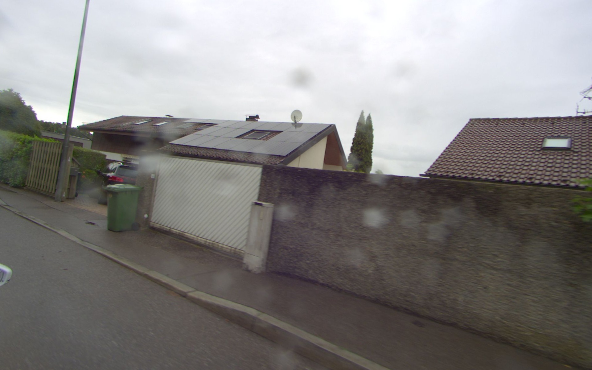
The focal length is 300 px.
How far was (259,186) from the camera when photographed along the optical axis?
5965mm

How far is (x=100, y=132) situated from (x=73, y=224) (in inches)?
774

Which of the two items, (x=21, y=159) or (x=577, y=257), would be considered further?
(x=21, y=159)

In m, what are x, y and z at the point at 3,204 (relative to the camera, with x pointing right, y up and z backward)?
(-8.46, -0.30, -8.76)

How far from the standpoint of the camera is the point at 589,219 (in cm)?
304

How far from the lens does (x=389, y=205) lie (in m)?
4.27

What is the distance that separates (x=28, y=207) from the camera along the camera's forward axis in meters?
8.64

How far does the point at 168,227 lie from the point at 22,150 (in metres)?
9.49

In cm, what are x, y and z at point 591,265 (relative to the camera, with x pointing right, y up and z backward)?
(300, -71, -310)

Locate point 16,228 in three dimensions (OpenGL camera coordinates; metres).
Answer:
(-5.98, -0.71, -6.48)

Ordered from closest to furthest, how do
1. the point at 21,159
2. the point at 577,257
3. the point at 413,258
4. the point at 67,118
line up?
the point at 577,257 → the point at 413,258 → the point at 67,118 → the point at 21,159

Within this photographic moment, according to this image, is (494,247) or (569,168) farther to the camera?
(569,168)

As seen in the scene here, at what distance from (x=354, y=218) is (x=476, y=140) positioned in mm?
11895

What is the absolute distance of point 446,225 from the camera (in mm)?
3848

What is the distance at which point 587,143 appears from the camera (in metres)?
11.2

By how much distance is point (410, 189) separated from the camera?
4106mm

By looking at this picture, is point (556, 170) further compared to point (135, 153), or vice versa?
point (135, 153)

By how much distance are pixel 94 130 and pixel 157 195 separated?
2098 centimetres

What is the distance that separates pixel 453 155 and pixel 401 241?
1024cm

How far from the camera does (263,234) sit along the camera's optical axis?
506 centimetres

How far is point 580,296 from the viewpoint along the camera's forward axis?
3.12 m

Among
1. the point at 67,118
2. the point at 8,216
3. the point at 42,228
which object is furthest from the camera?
the point at 67,118

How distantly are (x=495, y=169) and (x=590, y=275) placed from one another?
29.3ft
